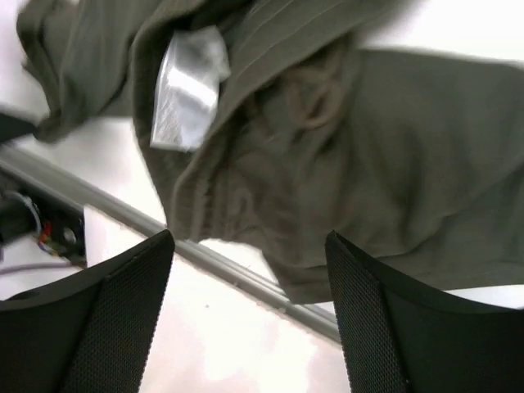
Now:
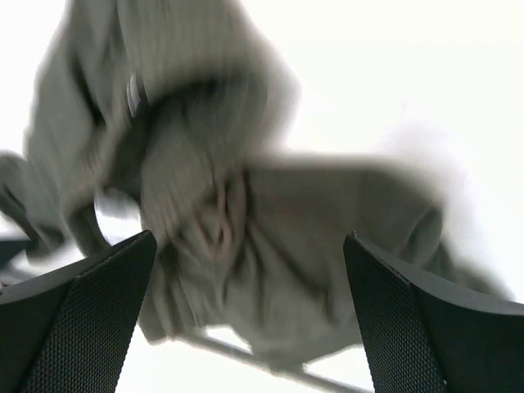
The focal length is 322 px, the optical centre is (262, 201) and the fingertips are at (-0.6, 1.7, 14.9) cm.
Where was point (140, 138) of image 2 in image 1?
out of view
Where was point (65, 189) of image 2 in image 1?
[148, 12]
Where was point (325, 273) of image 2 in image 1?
[411, 186]
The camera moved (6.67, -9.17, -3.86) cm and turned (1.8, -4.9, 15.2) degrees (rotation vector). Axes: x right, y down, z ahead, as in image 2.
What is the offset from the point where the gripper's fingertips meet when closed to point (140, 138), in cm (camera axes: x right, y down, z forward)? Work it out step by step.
In image 1: out of view, so can't triangulate
Depth ≈ 21.5 cm
Right of the camera = (x − centre x) × depth / focal length = (140 − 262) × 21.5 / 322 = -8.1 cm
Down from the camera = (y − centre y) × depth / focal length = (138 − 201) × 21.5 / 322 = -4.2 cm
Offset = (right, down, depth) − fingertips = (-8.1, -4.2, 21.5) − (-0.6, 1.7, 14.9) = (-7.5, -5.9, 6.6) cm
Between the fingers? no
